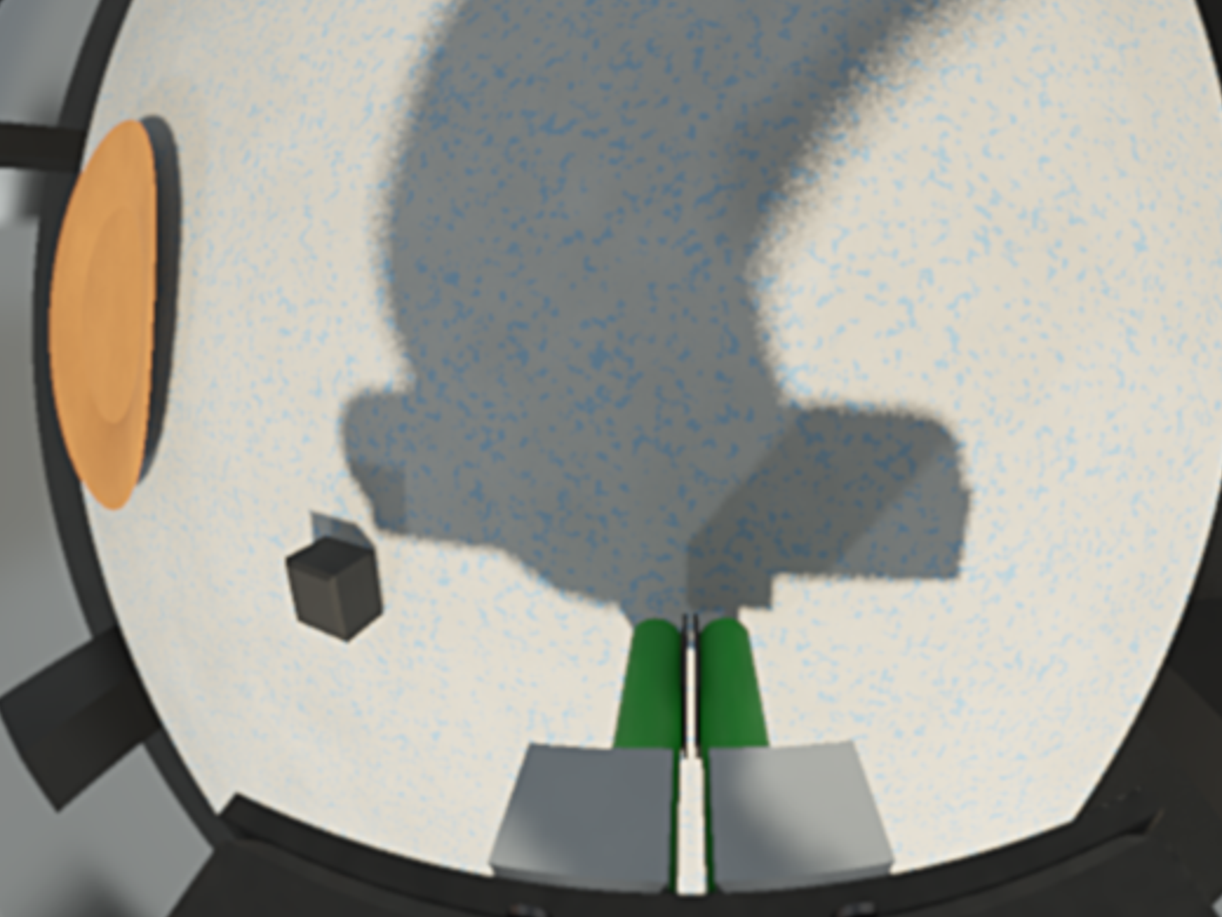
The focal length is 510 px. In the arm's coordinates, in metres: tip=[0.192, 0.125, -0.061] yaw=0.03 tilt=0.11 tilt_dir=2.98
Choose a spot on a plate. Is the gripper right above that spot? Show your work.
Plate: at (128, 335)
Spot straight below the gripper: (695, 626)
Error right in the image ≈ -0.232 m
Error up in the image ≈ 0.090 m
Image right, in the arm's axes = (cos(yaw), sin(yaw)) = (cos(0.03), sin(0.03)) = (1.000, 0.030)
Image up, in the arm's axes = (-sin(yaw), cos(yaw)) = (-0.030, 1.000)
Move = error right × image right + error up × image up = -0.232 × (1.000, 0.030) + 0.090 × (-0.030, 1.000) = (-0.235, 0.083) m
Target = tip + move = (0.192, 0.125) + (-0.235, 0.083) = (-0.043, 0.208) m
Distance to move = √((-0.235)² + 0.083²) = 0.249 m
Lined up (within 0.02 m)? 0.249 ≥ 0.02, so no
